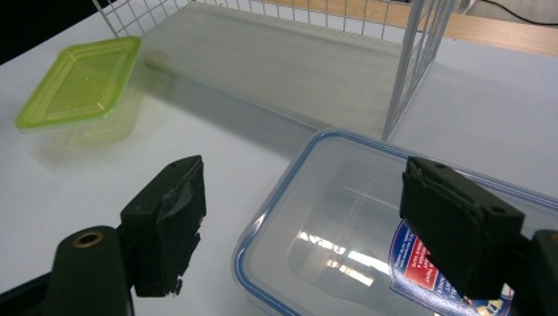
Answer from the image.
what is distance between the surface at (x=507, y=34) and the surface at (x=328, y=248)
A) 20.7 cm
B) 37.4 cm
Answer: B) 37.4 cm
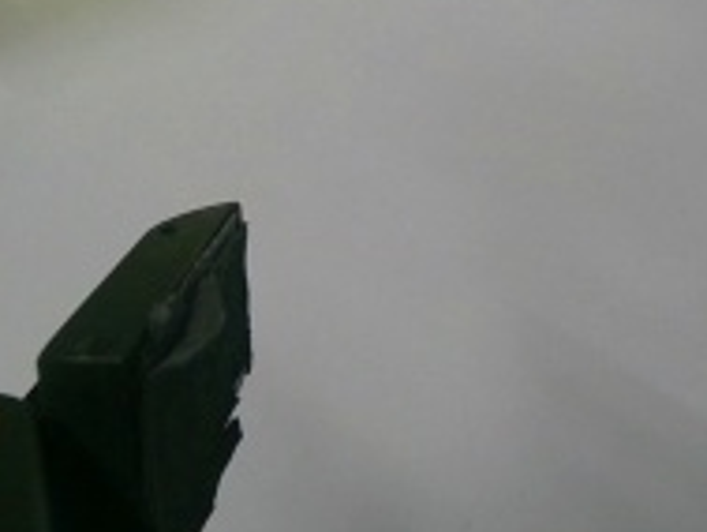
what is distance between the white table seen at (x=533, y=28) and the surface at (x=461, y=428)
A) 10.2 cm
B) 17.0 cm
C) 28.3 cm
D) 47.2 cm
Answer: A) 10.2 cm
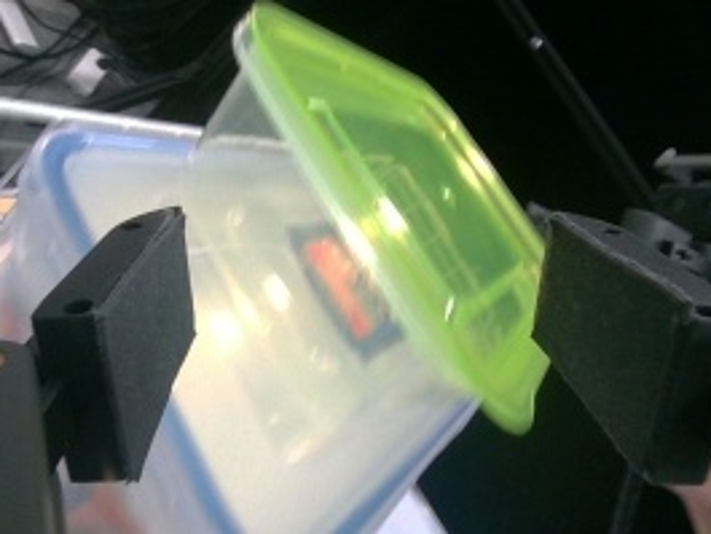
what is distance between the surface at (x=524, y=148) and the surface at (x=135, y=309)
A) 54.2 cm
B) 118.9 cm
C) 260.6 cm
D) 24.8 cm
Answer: B) 118.9 cm
